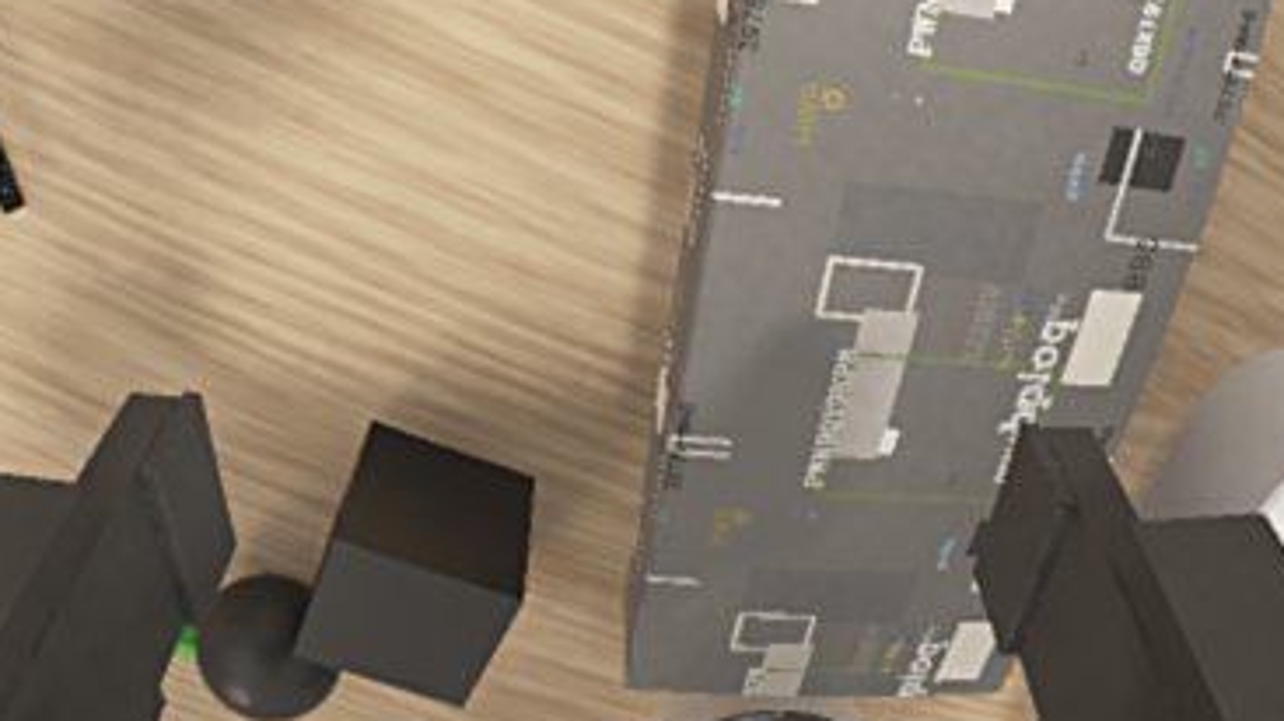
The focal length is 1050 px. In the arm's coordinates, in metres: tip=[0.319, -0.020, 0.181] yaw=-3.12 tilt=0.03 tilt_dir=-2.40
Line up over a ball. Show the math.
Ball: pixel (260, 652)
Spot straight below the gripper: (607, 184)
Gap right in the picture ≈ -0.072 m
Gap up in the picture ≈ -0.098 m
Picture right, in the arm's axes = (cos(yaw), sin(yaw)) = (cos(-3.12), sin(-3.12)) = (-1.000, -0.022)
Picture up, in the arm's axes = (-sin(yaw), cos(yaw)) = (0.022, -1.000)
Move = gap right × picture right + gap up × picture up = -0.072 × (-1.000, -0.022) + (-0.098) × (0.022, -1.000) = (0.070, 0.100) m
New position = tip + move = (0.319, -0.020) + (0.070, 0.100) = (0.389, 0.080) m
Length of the move = √(0.070² + 0.100²) = 0.122 m
Already lined up (within 0.02 m)? 0.122 ≥ 0.02, so no
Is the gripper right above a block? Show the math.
Block: pixel (421, 568)
Spot straight below the gripper: (607, 184)
Gap right in the picture ≈ -0.032 m
Gap up in the picture ≈ -0.060 m
Picture right, in the arm's axes = (cos(yaw), sin(yaw)) = (cos(-3.12), sin(-3.12)) = (-1.000, -0.022)
Picture up, in the arm's axes = (-sin(yaw), cos(yaw)) = (0.022, -1.000)
Move = gap right × picture right + gap up × picture up = -0.032 × (-1.000, -0.022) + (-0.060) × (0.022, -1.000) = (0.031, 0.061) m
New position = tip + move = (0.319, -0.020) + (0.031, 0.061) = (0.350, 0.041) m
Length of the move = √(0.031² + 0.061²) = 0.068 m
Lined up (within 0.02 m)? 0.068 ≥ 0.02, so no
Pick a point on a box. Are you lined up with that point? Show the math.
Box: pixel (928, 194)
Spot straight below the gripper: (607, 184)
Gap right in the picture ≈ 0.049 m
Gap up in the picture ≈ 0.013 m
Picture right, in the arm's axes = (cos(yaw), sin(yaw)) = (cos(-3.12), sin(-3.12)) = (-1.000, -0.022)
Picture up, in the arm's axes = (-sin(yaw), cos(yaw)) = (0.022, -1.000)
Move = gap right × picture right + gap up × picture up = 0.049 × (-1.000, -0.022) + 0.013 × (0.022, -1.000) = (-0.049, -0.014) m
New position = tip + move = (0.319, -0.020) + (-0.049, -0.014) = (0.270, -0.034) m
Length of the move = √((-0.049)² + (-0.014)²) = 0.051 m
Lined up (within 0.02 m)? 0.051 ≥ 0.02, so no
